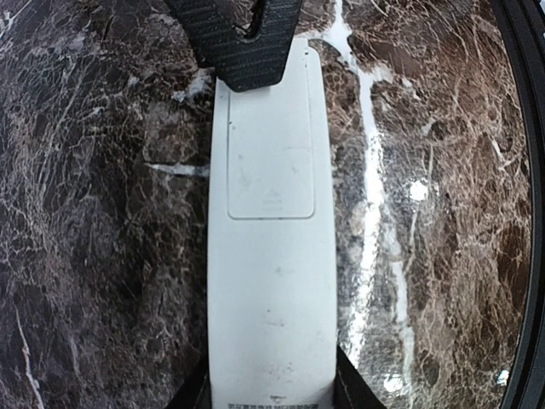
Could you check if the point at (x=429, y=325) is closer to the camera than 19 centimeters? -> Yes
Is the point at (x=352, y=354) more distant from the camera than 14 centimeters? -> No
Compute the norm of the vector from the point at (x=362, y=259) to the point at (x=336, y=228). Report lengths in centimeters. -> 1.5 centimeters
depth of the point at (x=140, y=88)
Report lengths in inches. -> 4.4 inches
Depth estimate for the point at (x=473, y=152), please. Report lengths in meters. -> 0.109 meters
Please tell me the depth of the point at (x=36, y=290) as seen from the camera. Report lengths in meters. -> 0.098 meters
